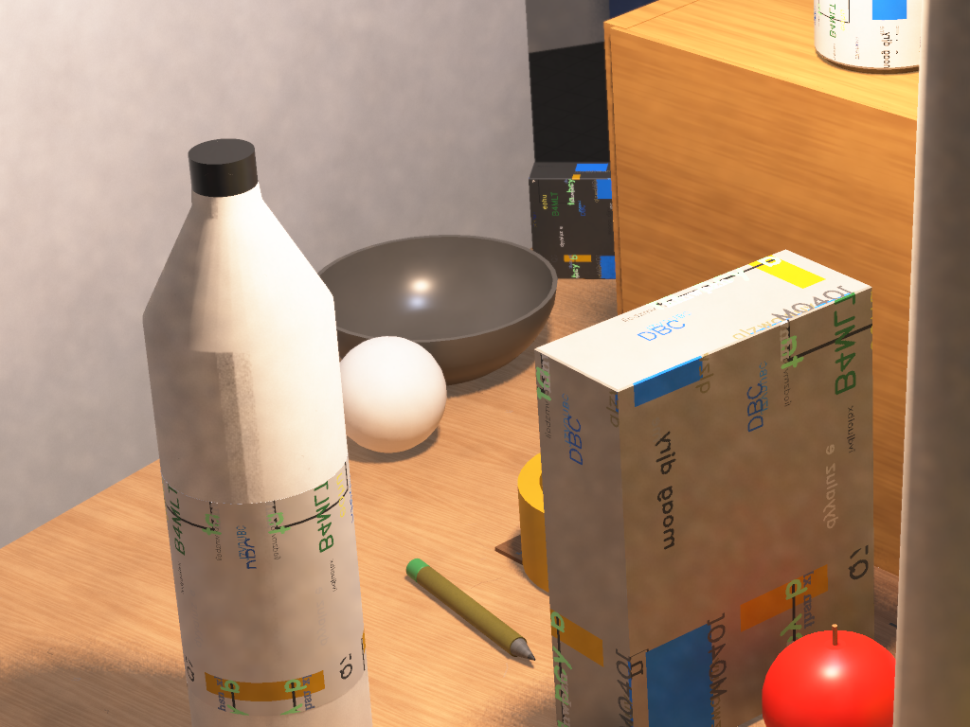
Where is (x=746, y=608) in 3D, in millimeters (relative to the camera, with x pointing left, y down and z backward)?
(-125, 117, -1475)

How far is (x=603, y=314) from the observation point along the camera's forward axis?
1.93 metres

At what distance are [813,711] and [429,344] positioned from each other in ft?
1.47

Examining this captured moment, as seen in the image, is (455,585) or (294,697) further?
(455,585)

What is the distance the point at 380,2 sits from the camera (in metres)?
2.05

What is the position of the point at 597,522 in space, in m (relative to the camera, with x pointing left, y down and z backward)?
(-0.052, 0.073, -1.422)

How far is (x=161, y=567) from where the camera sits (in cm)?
167.9

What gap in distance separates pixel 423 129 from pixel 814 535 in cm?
70.5

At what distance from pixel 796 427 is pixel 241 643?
0.917ft

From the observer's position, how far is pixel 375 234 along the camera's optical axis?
2106 mm

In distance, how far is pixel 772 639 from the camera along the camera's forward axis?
1494mm

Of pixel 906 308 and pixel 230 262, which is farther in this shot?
pixel 906 308

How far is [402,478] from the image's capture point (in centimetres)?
175.3

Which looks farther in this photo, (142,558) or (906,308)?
(142,558)

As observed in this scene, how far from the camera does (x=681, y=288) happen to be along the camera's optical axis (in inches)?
65.57

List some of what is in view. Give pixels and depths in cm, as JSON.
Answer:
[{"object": "ball", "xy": [391, 394], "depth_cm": 174.1}, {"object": "bowl", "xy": [444, 299], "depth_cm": 192.6}]

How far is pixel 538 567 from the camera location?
1624 mm

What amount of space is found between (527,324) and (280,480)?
1.410 feet
